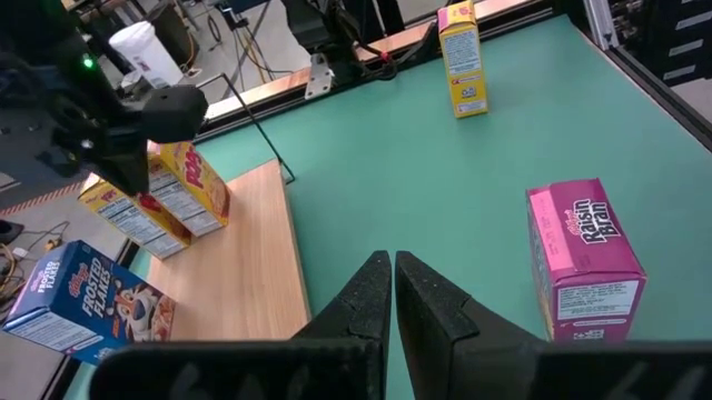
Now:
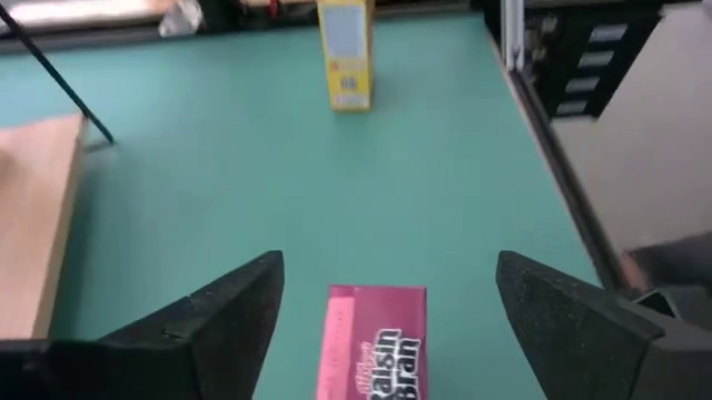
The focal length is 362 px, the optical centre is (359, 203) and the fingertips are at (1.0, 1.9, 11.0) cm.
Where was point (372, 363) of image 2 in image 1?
[576, 219]
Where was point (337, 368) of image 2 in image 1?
[552, 227]
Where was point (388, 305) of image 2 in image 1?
[575, 189]
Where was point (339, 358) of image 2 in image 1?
[551, 222]
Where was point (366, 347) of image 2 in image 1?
[568, 212]
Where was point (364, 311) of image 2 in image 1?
[559, 195]
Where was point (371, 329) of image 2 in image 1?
[568, 203]
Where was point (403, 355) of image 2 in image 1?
[597, 211]
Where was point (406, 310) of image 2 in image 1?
[589, 190]
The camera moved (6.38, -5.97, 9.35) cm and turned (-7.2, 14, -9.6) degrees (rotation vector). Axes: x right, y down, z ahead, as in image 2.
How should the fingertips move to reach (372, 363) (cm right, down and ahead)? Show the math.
Match in image 1: (576, 219)
Lens distortion: small
Corrected for the turn = (576, 219) rotated by (7.2, -14, 9.6) degrees = (468, 199)
Disparity in y = 199 - 363 = -164 px
Pixels from centre = 199 - 203 = -4 px
Depth = (focal length · move down - pixels from centre · move ahead) / disparity = (362 · (-5.97) - (-4) · 9.35) / (-164) = (-2161.14 - (-37.4)) / (-164) = -2123.74 / (-164) = 12.9 cm
Right of the camera = (x - centre x) · depth / focal length = (372 - 359) · 12.9 / 362 = 0.5 cm
Down from the camera = (y - centre y) · depth / focal length = (363 - 203) · 12.9 / 362 = 5.7 cm
Offset = (right, down, depth) - fingertips = (0.5, 5.7, 12.9) - (1.0, 1.9, 11.0) = (-0.5, 3.8, 1.9) cm
Between the fingers? no
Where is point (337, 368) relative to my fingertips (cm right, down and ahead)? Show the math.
Match in image 1: (552, 227)
Lens distortion: small
Corrected for the turn = (552, 227) rotated by (7.2, -14, 9.6) degrees = (447, 203)
Disparity in y = 203 - 368 = -165 px
Pixels from centre = 203 - 203 = 0 px
Depth = (focal length · move down - pixels from centre · move ahead) / disparity = (362 · (-5.97) - 0 · 9.35) / (-165) = (-2161.14 - 0) / (-165) = -2161.14 / (-165) = 13.1 cm
Right of the camera = (x - centre x) · depth / focal length = (337 - 359) · 13.1 / 362 = -0.8 cm
Down from the camera = (y - centre y) · depth / focal length = (368 - 203) · 13.1 / 362 = 6.0 cm
Offset = (right, down, depth) - fingertips = (-0.8, 6.0, 13.1) - (1.0, 1.9, 11.0) = (-1.8, 4.1, 2.1) cm
Between the fingers? no
